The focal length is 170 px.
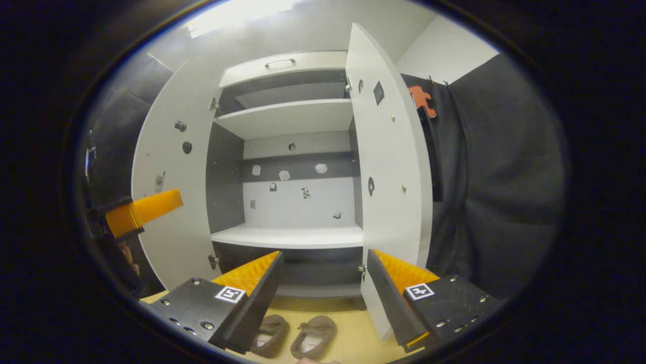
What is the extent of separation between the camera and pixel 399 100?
0.152 meters

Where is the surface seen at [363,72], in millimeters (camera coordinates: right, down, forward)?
(82, -273, 256)

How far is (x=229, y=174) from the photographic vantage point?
572 mm

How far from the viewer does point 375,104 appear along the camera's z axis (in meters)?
0.234

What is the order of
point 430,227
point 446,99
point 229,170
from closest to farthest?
point 430,227
point 229,170
point 446,99

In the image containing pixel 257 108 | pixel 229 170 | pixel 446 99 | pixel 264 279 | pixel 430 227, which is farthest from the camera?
pixel 446 99

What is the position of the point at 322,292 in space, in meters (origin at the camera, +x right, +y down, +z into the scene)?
(-0.006, 0.354, 0.381)

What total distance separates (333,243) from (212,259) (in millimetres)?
385

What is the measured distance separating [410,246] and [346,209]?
532 millimetres

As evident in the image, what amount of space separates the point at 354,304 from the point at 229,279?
54.9 centimetres

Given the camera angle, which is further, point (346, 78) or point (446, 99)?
point (446, 99)

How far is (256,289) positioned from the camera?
3.03 inches

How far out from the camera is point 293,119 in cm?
54.5

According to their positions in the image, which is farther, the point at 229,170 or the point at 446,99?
the point at 446,99

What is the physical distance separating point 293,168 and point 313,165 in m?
0.088

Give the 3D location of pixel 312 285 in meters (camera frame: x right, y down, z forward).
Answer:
(-0.039, 0.356, 0.423)

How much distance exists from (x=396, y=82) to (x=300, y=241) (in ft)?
1.485

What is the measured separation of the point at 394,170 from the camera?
0.198 meters

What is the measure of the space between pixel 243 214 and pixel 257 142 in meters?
0.387

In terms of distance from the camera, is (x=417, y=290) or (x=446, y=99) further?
(x=446, y=99)

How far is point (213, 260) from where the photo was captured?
371 millimetres

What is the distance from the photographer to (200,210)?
1.205 ft

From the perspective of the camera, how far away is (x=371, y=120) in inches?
10.60
